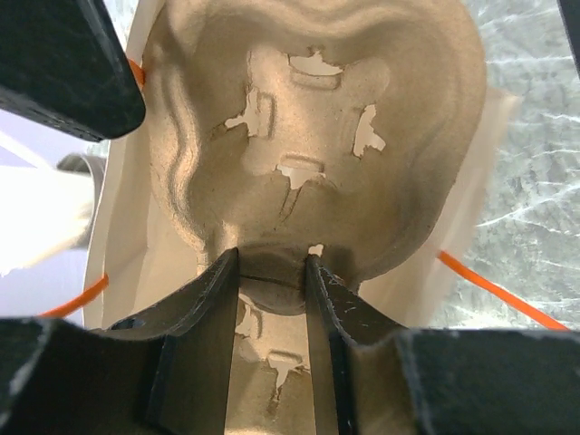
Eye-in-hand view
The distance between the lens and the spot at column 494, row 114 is 28.9cm.
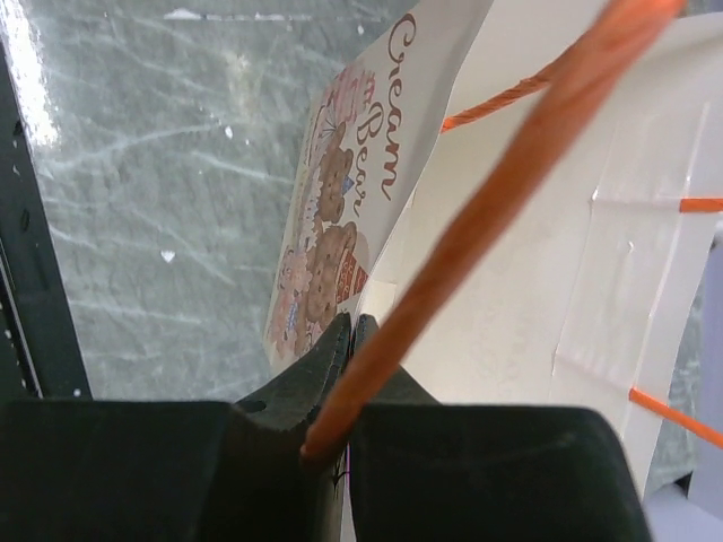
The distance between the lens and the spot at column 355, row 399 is 8.0cm.
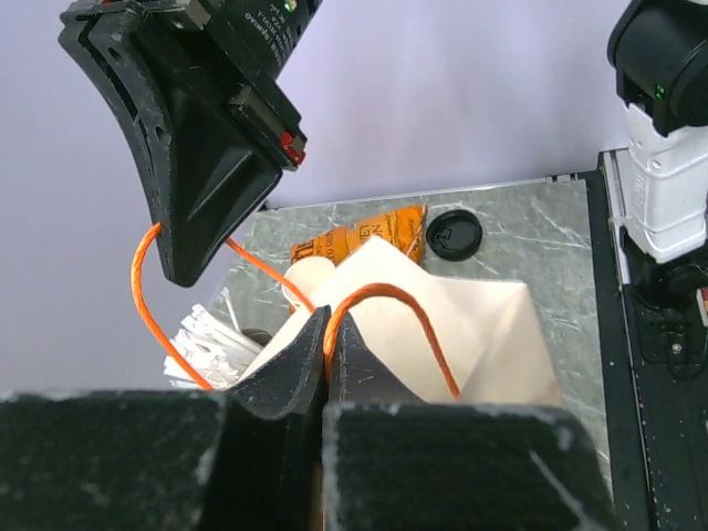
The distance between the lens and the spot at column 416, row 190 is 91.9cm.
